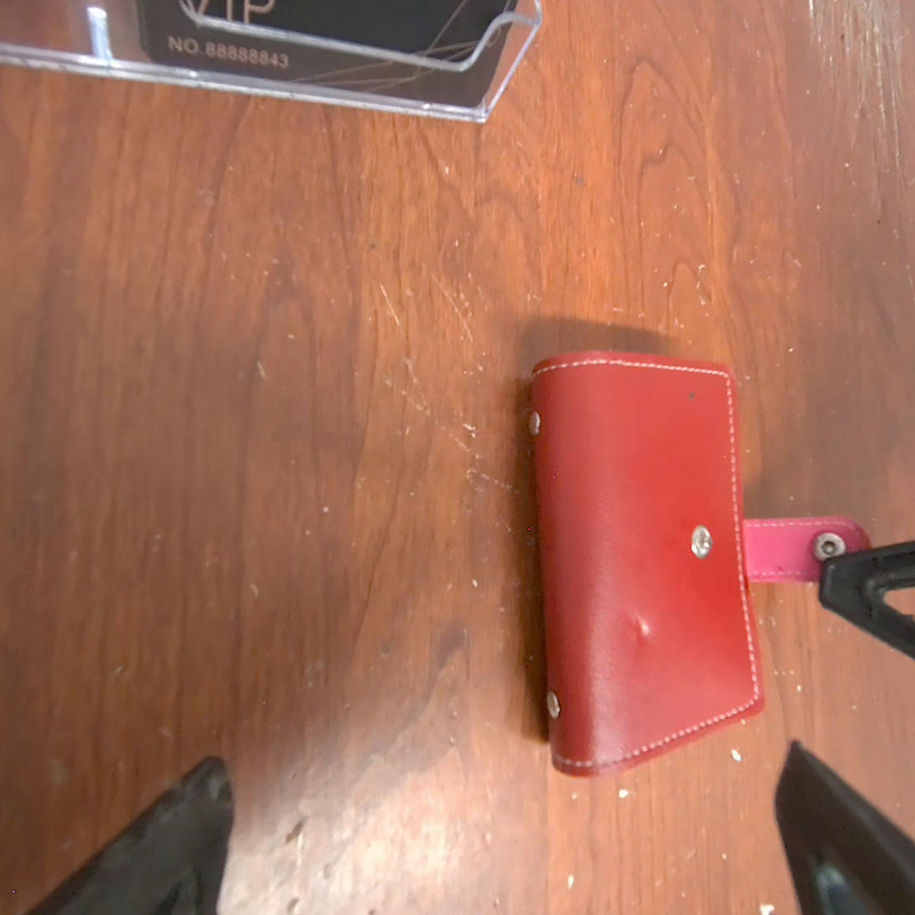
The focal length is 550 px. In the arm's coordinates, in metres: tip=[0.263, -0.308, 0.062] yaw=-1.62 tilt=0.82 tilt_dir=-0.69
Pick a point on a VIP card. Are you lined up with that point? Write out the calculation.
VIP card: at (260, 11)
Where the gripper would land, going straight down: (390, 717)
Error right in the image ≈ -0.041 m
Error up in the image ≈ 0.144 m
Image right, in the arm's axes = (cos(yaw), sin(yaw)) = (cos(-1.62), sin(-1.62)) = (-0.049, -0.999)
Image up, in the arm's axes = (-sin(yaw), cos(yaw)) = (0.999, -0.049)
Move = error right * image right + error up * image up = -0.041 * (-0.049, -0.999) + 0.144 * (0.999, -0.049) = (0.146, 0.034) m
Target = tip + move = (0.263, -0.308) + (0.146, 0.034) = (0.409, -0.274) m
Length of the move = sqrt(0.146^2 + 0.034^2) = 0.150 m
Lined up (within 0.02 m)? 0.150 >= 0.02, so no
